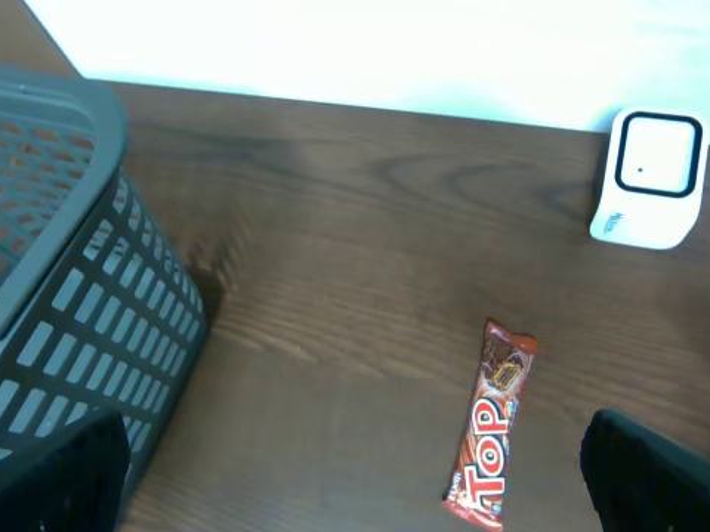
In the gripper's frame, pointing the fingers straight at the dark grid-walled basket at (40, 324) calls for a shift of 18.0 cm left and 7.9 cm down.
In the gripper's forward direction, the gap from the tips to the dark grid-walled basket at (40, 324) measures 16.2 cm.
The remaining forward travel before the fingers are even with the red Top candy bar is 21.6 cm.
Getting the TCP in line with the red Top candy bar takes 10.9 cm right and 27.9 cm down.
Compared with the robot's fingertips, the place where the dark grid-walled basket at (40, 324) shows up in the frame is higher.
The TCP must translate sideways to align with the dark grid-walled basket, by 18.0 cm left.
